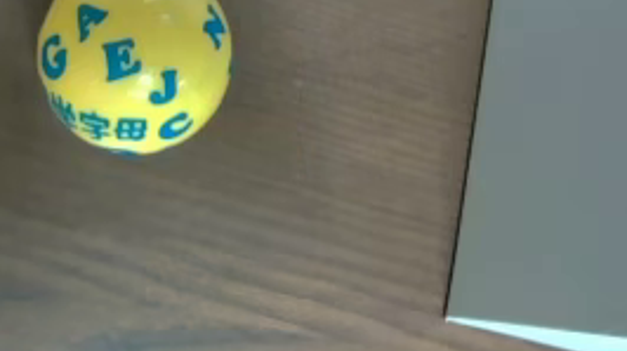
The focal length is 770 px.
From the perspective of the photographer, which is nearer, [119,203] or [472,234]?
[119,203]

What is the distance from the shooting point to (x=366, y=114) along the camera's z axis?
1.087 ft

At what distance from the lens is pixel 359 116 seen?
33.0cm

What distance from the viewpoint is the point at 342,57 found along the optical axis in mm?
329

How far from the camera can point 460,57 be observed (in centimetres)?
35.6

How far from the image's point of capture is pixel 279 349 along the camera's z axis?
303mm

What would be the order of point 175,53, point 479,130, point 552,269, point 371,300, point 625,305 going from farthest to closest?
point 479,130 → point 371,300 → point 552,269 → point 625,305 → point 175,53

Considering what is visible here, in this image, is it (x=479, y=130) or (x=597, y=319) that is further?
(x=479, y=130)

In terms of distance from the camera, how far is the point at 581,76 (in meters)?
0.305

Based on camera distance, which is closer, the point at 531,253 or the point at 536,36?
the point at 531,253

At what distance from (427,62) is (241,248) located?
0.119 metres

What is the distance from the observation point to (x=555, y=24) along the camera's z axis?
325 millimetres

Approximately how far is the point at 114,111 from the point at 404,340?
163 mm

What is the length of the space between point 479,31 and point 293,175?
0.115 m

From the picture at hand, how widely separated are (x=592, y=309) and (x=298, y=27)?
14.9 cm

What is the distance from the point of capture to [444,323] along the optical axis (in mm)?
338

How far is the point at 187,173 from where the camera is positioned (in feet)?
0.961

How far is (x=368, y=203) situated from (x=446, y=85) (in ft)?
0.216

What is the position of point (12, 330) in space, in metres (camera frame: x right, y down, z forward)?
(-0.105, 0.056, 0.257)

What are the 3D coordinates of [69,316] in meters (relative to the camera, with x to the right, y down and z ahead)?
(-0.088, 0.051, 0.267)

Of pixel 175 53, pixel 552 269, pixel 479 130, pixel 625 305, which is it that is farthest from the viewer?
pixel 479 130

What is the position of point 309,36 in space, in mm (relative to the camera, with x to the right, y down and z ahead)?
(-2, -58, 323)

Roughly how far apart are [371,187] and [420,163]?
0.086ft
